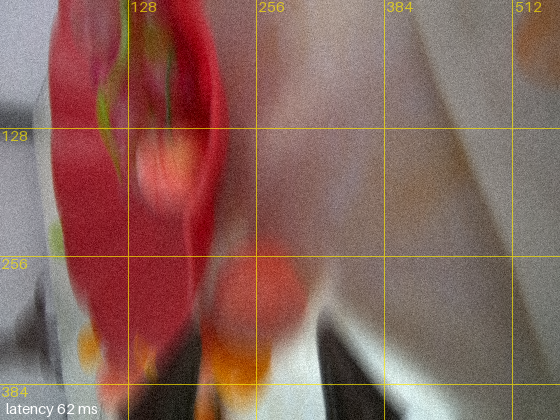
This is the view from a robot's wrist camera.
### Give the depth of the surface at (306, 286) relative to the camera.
roughly 11.9 centimeters

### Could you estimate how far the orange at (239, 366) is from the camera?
roughly 11.4 centimeters

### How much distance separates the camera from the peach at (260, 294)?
roughly 9.2 centimeters

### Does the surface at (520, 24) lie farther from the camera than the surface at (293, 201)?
no

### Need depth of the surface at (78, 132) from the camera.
roughly 20.3 centimeters

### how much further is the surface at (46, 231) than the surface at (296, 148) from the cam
roughly 41.2 centimeters

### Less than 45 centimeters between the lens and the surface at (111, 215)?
yes

